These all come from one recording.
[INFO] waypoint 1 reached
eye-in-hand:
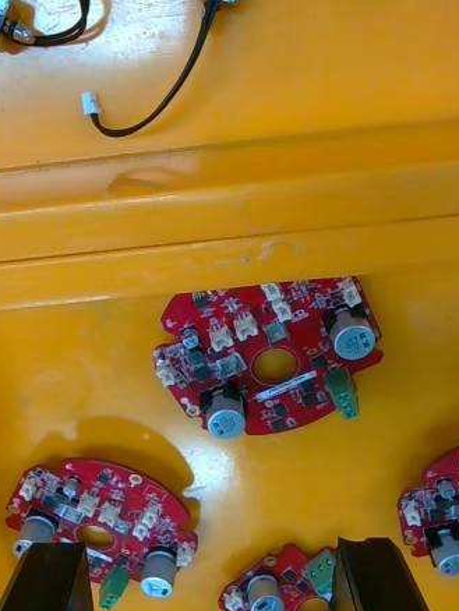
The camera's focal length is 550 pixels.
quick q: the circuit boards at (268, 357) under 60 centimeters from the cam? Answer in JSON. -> {"result": true}
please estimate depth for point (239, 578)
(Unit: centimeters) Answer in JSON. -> {"result_cm": 28}
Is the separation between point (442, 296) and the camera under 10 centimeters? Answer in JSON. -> {"result": false}
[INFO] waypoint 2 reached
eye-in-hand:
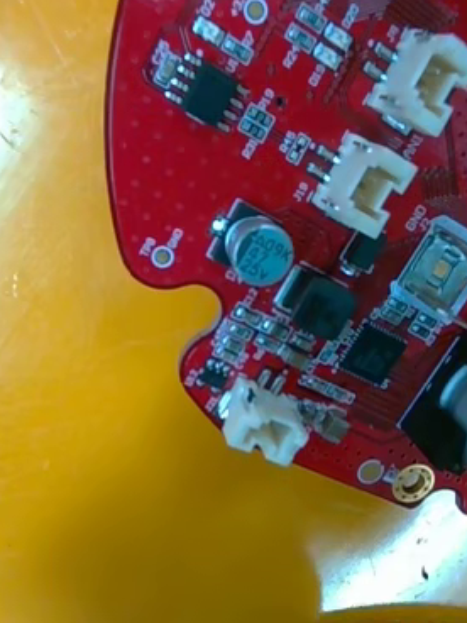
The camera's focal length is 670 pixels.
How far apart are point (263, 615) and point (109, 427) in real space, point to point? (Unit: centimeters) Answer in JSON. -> {"result_cm": 4}
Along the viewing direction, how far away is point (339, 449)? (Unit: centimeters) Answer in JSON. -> {"result_cm": 8}
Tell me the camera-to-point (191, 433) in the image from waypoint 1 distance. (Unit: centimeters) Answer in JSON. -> {"result_cm": 26}
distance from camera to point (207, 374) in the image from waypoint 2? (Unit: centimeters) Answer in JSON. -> {"result_cm": 8}
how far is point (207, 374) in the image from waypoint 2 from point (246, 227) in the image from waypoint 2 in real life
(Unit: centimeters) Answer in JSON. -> {"result_cm": 2}
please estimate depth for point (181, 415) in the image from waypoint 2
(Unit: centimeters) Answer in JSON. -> {"result_cm": 9}
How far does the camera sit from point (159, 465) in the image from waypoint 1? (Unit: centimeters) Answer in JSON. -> {"result_cm": 26}
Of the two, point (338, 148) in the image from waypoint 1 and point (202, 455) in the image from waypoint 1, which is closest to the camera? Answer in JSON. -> {"result": "point (338, 148) in the image from waypoint 1"}
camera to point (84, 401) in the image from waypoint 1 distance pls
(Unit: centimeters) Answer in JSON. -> {"result_cm": 25}
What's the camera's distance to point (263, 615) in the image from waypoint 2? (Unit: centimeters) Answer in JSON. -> {"result_cm": 10}
